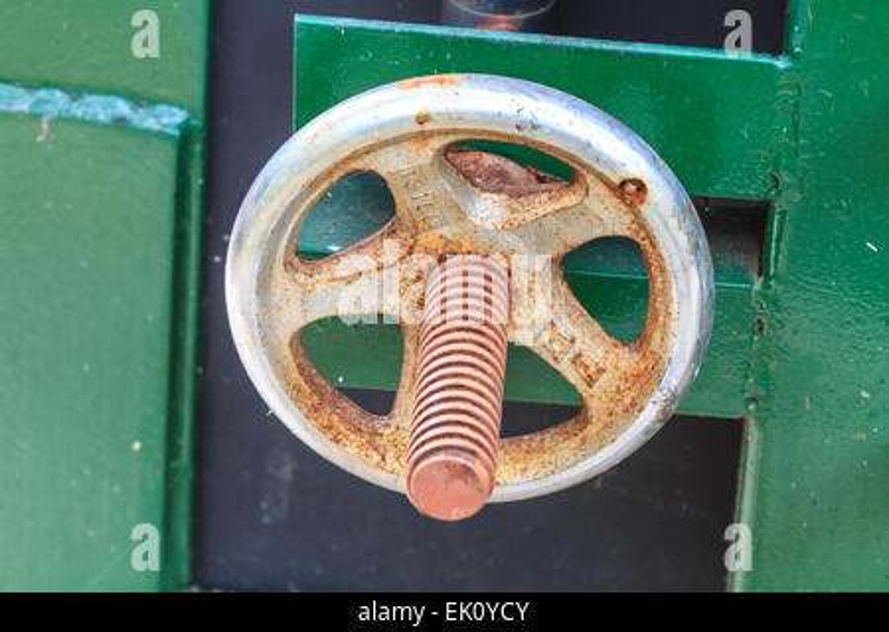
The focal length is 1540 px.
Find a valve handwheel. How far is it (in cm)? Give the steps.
Position in the image: (475, 230)
Endpoints: (234, 237), (712, 297)
Apparent size = √((712 - 234)² + (297 - 237)²) = 482 px
Physical size ≈ 15.8 cm
Depth = focal length · physical size / apparent size = 1540 · 15.8 / 482 = 50.5 cm
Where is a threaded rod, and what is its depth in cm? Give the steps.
Position in the image: (459, 388)
Endpoints: (445, 518), (473, 255)
Apparent size = √((473 - 445)² + (518 - 255)²) = 264 px
Physical size ≈ 8.2 cm
Depth = focal length · physical size / apparent size = 1540 · 8.2 / 264 = 47.8 cm
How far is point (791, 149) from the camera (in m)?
0.545
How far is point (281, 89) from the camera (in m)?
0.650
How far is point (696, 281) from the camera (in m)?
0.489
